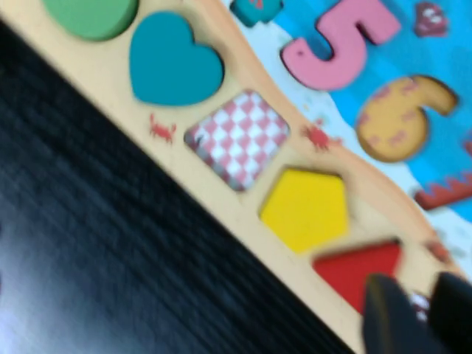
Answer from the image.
Based on this photo, what's the distance between the teal heart at pixel (172, 63) and the yellow pentagon at pixel (306, 210)?
Roughly 81 millimeters.
how wide would u say the yellow pentagon at pixel (306, 210) is
My estimate is 36 millimeters.
Camera-to-teal heart at pixel (172, 63) range?
It's roughly 175 millimeters from the lens.
